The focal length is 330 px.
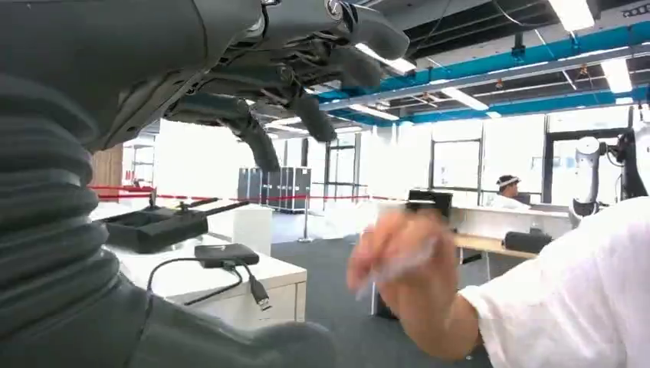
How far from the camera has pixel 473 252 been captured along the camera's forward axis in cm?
214.4

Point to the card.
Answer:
(398, 264)

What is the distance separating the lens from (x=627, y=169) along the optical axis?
133.7cm
